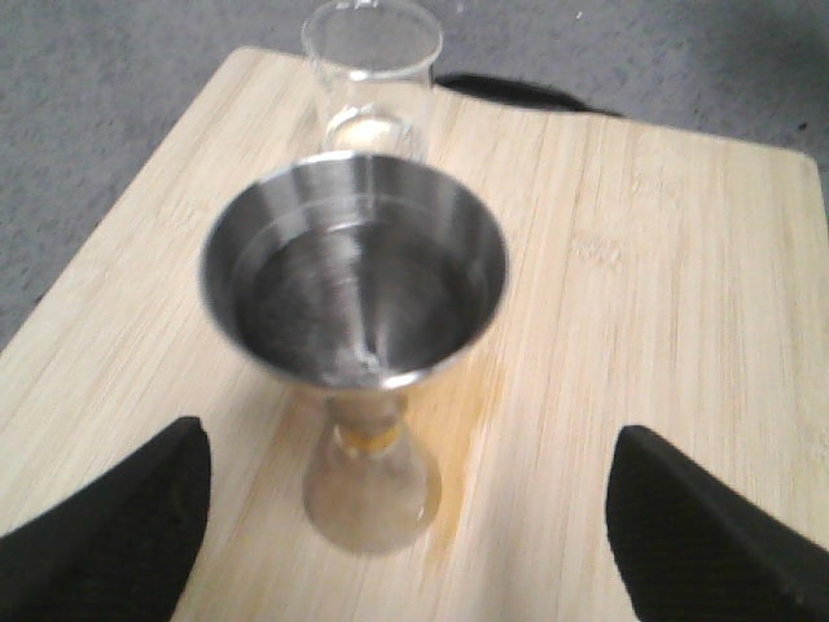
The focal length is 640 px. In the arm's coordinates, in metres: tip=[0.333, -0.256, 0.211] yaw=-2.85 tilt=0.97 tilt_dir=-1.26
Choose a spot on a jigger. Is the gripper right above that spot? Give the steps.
Jigger: at (355, 266)
Spot straight below the gripper: (408, 561)
Offset right in the picture ≈ -0.011 m
Offset up in the picture ≈ 0.035 m
Picture right, in the arm's axes = (cos(yaw), sin(yaw)) = (cos(-2.85), sin(-2.85)) = (-0.958, -0.287)
Picture up, in the arm's axes = (-sin(yaw), cos(yaw)) = (0.287, -0.958)
Move = offset right × picture right + offset up × picture up = -0.011 × (-0.958, -0.287) + 0.035 × (0.287, -0.958) = (0.021, -0.030) m
Target = tip + move = (0.333, -0.256) + (0.021, -0.030) = (0.354, -0.286) m
Distance to move = √(0.021² + (-0.030)²) = 0.037 m
Lined up (within 0.02 m)? 0.037 ≥ 0.02, so no
